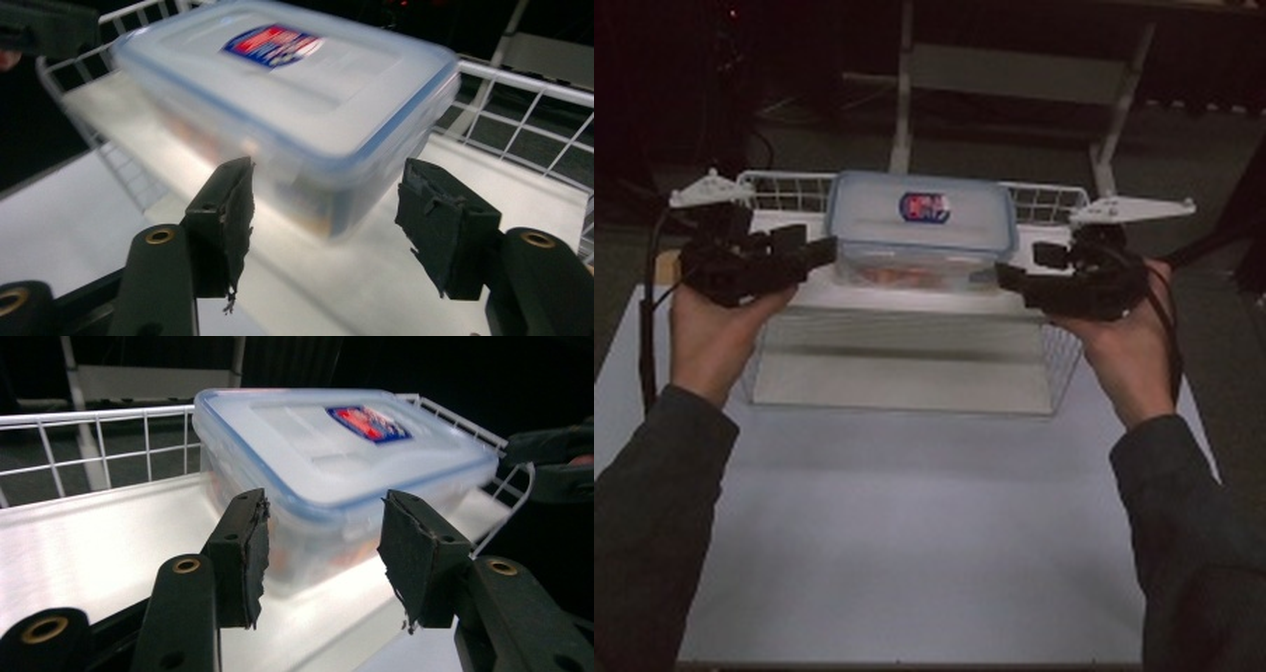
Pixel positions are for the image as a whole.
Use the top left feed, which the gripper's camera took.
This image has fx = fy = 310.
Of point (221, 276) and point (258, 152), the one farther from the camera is point (258, 152).
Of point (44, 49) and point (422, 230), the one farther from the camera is point (44, 49).
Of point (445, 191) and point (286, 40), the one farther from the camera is point (286, 40).
